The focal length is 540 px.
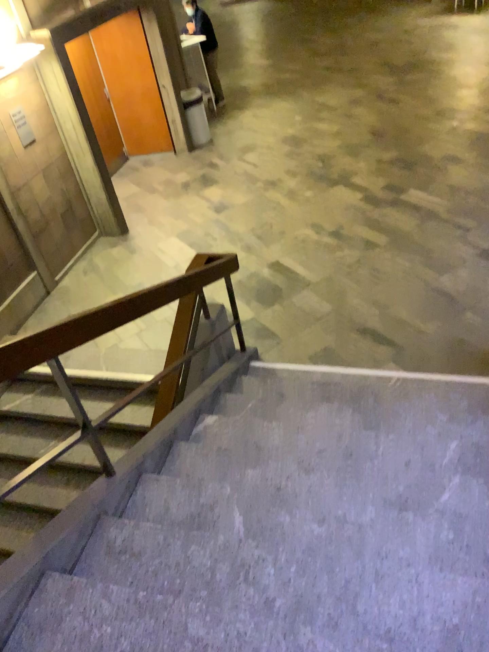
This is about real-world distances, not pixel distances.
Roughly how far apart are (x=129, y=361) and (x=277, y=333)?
1.30 metres

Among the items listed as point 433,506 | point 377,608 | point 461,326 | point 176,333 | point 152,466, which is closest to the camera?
point 377,608

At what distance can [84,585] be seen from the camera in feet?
6.18

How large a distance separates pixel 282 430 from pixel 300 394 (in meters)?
0.51

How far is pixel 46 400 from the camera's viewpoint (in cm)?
472

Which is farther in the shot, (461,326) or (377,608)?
(461,326)

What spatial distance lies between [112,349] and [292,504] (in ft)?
9.76

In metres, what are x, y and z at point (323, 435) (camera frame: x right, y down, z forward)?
(0.42, 0.61, 2.85)

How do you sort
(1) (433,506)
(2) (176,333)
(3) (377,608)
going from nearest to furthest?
1. (3) (377,608)
2. (1) (433,506)
3. (2) (176,333)

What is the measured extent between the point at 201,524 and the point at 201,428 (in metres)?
0.88

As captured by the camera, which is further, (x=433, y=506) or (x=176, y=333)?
(x=176, y=333)

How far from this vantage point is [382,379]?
358cm

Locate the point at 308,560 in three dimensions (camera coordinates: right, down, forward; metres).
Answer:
(0.23, 0.87, 1.95)

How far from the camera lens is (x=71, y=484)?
13.9 feet

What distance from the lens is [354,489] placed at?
93.0 inches

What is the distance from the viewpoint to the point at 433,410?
10.0 ft

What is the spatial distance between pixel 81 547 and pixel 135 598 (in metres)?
0.40

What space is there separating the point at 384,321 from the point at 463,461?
6.50 ft

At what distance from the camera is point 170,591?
72.4 inches

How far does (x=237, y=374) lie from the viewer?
12.5 feet

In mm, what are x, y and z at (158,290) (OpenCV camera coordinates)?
(-433, -145, 2744)

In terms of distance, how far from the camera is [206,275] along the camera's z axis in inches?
126

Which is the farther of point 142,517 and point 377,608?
point 142,517
